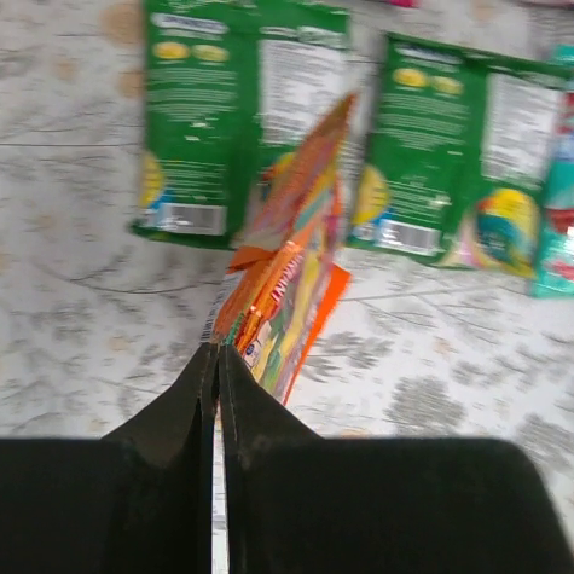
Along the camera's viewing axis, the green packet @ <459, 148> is 30.5 cm out.
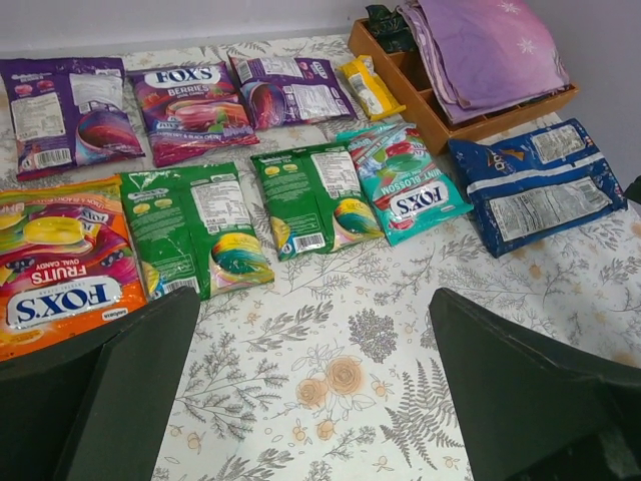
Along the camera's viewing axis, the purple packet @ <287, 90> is 55.3 cm out.
